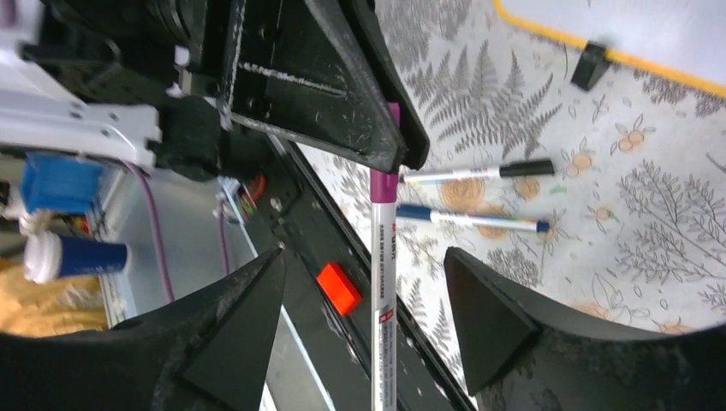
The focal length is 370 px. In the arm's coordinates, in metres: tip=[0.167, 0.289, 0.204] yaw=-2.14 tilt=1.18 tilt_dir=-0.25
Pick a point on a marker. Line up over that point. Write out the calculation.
Marker: at (540, 167)
Going straight down, the gripper lands at: (371, 255)
Offset right in the image ≈ 0.031 m
Offset up in the image ≈ 0.077 m
Image right, in the arm's axes = (cos(yaw), sin(yaw)) = (cos(-2.14), sin(-2.14)) = (-0.539, -0.842)
Image up, in the arm's axes = (-sin(yaw), cos(yaw)) = (0.842, -0.539)
Move = offset right × image right + offset up × image up = 0.031 × (-0.539, -0.842) + 0.077 × (0.842, -0.539) = (0.048, -0.068) m
Goal = tip + move = (0.167, 0.289) + (0.048, -0.068) = (0.215, 0.221) m
Distance to move = √(0.048² + (-0.068)²) = 0.083 m
Already lined up (within 0.02 m)? 0.083 ≥ 0.02, so no
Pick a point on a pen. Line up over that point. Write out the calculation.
Pen: at (384, 181)
Going straight down, the gripper lands at: (371, 255)
Offset right in the image ≈ 0.011 m
Offset up in the image ≈ 0.029 m
Image right, in the arm's axes = (cos(yaw), sin(yaw)) = (cos(-2.14), sin(-2.14)) = (-0.539, -0.842)
Image up, in the arm's axes = (-sin(yaw), cos(yaw)) = (0.842, -0.539)
Move = offset right × image right + offset up × image up = 0.011 × (-0.539, -0.842) + 0.029 × (0.842, -0.539) = (0.018, -0.025) m
Goal = tip + move = (0.167, 0.289) + (0.018, -0.025) = (0.185, 0.264) m
Distance to move = √(0.018² + (-0.025)²) = 0.031 m
Already lined up (within 0.02 m)? 0.031 ≥ 0.02, so no
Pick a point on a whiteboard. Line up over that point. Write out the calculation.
Whiteboard: at (663, 34)
Going straight down, the gripper lands at: (371, 255)
Offset right in the image ≈ 0.116 m
Offset up in the image ≈ 0.138 m
Image right, in the arm's axes = (cos(yaw), sin(yaw)) = (cos(-2.14), sin(-2.14)) = (-0.539, -0.842)
Image up, in the arm's axes = (-sin(yaw), cos(yaw)) = (0.842, -0.539)
Move = offset right × image right + offset up × image up = 0.116 × (-0.539, -0.842) + 0.138 × (0.842, -0.539) = (0.054, -0.172) m
Goal = tip + move = (0.167, 0.289) + (0.054, -0.172) = (0.221, 0.117) m
Distance to move = √(0.054² + (-0.172)²) = 0.180 m
Already lined up (within 0.02 m)? 0.180 ≥ 0.02, so no
